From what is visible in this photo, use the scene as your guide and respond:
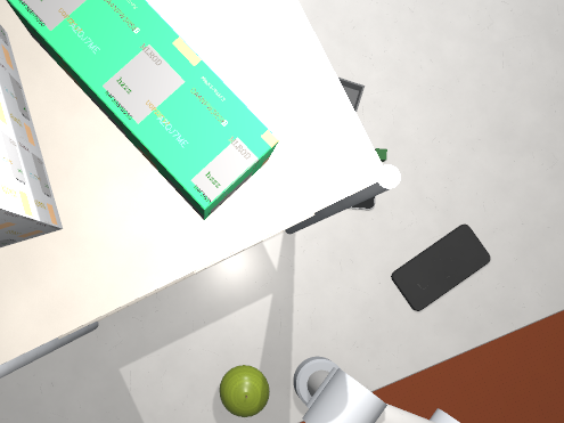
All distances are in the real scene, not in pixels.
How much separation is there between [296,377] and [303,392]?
0.024 m

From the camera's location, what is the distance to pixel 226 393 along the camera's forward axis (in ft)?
2.771

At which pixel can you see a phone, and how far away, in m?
[440,267], 0.969 m

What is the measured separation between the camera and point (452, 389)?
182.9cm

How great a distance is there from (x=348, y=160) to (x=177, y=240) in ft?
0.487

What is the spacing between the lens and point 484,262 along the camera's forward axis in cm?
98.0

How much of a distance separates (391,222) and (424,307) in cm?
14.8

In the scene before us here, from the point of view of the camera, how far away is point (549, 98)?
1.039 meters

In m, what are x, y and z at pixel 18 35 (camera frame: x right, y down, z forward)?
(-0.209, -0.139, 0.428)

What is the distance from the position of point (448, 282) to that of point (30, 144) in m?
0.753

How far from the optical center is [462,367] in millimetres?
1841

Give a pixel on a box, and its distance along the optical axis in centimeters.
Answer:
[140, 73], 36.6 centimeters

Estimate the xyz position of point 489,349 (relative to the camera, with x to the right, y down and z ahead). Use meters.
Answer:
(0.647, 0.437, 1.860)

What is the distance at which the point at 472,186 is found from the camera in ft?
3.285

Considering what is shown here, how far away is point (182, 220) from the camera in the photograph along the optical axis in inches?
16.95

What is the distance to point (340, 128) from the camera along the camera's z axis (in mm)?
456
